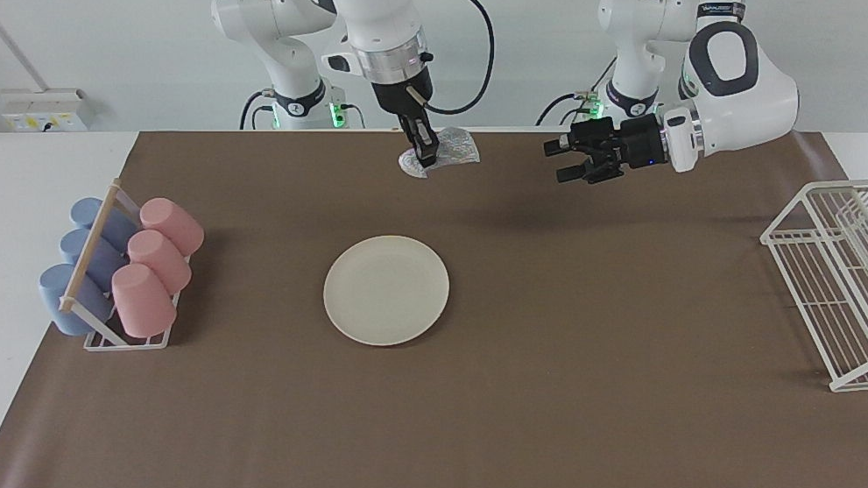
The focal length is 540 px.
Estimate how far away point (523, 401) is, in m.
0.883
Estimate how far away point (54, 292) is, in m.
0.801
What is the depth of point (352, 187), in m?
1.139
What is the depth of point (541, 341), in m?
0.947
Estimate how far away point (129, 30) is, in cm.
169.0
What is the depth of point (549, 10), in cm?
169.1
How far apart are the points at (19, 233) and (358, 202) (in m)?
0.656
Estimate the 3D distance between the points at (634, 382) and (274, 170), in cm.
84.4
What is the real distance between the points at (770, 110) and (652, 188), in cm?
44.6
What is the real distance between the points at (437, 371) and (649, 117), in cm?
52.5
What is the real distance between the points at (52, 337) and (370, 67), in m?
0.763
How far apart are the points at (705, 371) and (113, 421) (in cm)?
96.9
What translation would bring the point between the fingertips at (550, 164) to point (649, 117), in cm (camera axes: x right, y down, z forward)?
13.2, -5.8, -6.7
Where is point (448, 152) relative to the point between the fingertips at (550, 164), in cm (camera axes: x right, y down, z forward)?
-15.8, -1.0, -5.0
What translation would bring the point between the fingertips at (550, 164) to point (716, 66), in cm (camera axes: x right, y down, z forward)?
20.6, -11.7, -11.5
